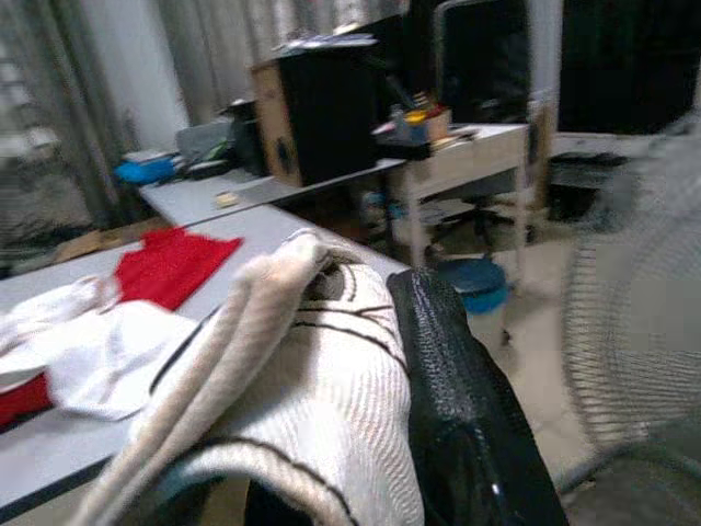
Prompt: Estimate the distance between the camera and the point at x=338, y=331. Answer in a sentence.
Response: The point at x=338, y=331 has a depth from the camera of 0.066 m.

Prompt: What's the distance to the point at x=267, y=115 from the camera position? Tell me briefly.
Response: The point at x=267, y=115 sits 1.238 m from the camera.

Prompt: how far away is the point at x=414, y=190 from the camera in this shot
Answer in a sentence.
Response: The distance from the camera to the point at x=414, y=190 is 1.352 m.

Prompt: For the point at x=273, y=69 and the point at x=303, y=350, how much farther from the camera is the first? Answer in a sentence.
Response: From the camera, the point at x=273, y=69 is more distant than the point at x=303, y=350 by 1.043 m.

Prompt: Kindly provide the distance between the point at x=309, y=313 and the point at x=414, y=190. Answer in a sentence.
Response: The distance from the point at x=309, y=313 to the point at x=414, y=190 is 1.318 m.

Prompt: Which is nearer to the camera, would you say: the point at x=309, y=313 or the point at x=180, y=219? Answer in a sentence.
Response: For the point at x=309, y=313 versus the point at x=180, y=219, closer to the camera is the point at x=309, y=313.

